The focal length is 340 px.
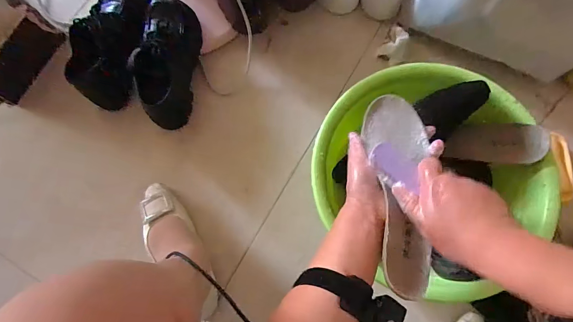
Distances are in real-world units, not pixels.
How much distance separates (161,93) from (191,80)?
7.7 cm

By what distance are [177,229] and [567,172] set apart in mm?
727

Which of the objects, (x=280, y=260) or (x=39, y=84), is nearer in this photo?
(x=280, y=260)

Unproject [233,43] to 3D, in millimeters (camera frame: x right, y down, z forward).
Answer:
(-113, -249, 720)

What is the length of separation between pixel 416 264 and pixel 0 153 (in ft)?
2.957

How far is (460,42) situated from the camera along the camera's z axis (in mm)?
644

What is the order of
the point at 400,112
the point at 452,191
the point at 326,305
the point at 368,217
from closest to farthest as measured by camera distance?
the point at 326,305 → the point at 452,191 → the point at 368,217 → the point at 400,112

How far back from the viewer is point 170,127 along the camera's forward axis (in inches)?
26.95

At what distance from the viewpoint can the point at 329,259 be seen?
14.01 inches

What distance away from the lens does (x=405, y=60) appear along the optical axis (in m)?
0.728

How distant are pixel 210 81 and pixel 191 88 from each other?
43 millimetres

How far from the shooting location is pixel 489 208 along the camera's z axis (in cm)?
33.0

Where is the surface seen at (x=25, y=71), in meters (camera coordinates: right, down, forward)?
(-0.539, -0.184, 0.693)

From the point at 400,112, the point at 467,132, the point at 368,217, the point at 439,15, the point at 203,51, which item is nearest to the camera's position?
the point at 368,217

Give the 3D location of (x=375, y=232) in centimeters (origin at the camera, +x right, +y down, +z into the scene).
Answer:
(9.7, 7.8, 37.7)

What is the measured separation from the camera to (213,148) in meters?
0.685

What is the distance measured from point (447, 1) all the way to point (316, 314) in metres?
0.567

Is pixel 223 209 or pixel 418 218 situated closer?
pixel 418 218

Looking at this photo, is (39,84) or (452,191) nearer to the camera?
(452,191)

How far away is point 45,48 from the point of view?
70.5 centimetres

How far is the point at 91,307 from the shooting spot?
0.195 meters

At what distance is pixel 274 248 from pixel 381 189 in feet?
1.006

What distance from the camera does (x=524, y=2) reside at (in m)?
0.517
